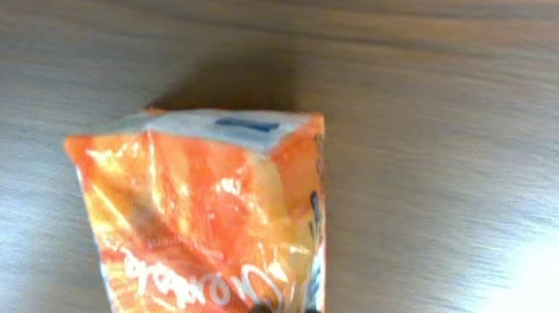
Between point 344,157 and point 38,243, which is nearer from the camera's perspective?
point 344,157

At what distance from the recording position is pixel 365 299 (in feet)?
0.380

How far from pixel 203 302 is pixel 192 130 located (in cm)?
3.7

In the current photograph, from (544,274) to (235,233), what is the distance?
2.81 inches

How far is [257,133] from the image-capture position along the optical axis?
9.1 centimetres

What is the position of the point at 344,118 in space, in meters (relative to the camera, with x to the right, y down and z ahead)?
(0.015, -0.008, 0.101)

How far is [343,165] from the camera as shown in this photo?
105 mm

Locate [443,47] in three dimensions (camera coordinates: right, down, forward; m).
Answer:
(0.033, -0.022, 0.091)

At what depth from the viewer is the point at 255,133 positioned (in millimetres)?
91

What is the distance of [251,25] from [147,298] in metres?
0.065

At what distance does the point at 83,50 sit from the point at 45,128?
0.027 metres

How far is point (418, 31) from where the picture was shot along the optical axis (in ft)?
0.298

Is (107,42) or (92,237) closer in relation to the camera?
(107,42)

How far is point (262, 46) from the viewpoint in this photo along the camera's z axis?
0.328 ft

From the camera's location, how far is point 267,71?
4.00 inches

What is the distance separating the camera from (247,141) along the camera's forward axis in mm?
87

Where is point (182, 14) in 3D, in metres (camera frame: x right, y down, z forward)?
(-0.022, -0.032, 0.102)

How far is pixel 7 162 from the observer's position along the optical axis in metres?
0.131

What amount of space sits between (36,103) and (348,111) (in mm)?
83

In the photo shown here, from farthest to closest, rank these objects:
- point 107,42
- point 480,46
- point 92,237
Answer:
point 92,237 > point 107,42 > point 480,46

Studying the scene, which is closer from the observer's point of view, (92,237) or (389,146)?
(389,146)

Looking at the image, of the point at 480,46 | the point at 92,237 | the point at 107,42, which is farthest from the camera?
the point at 92,237
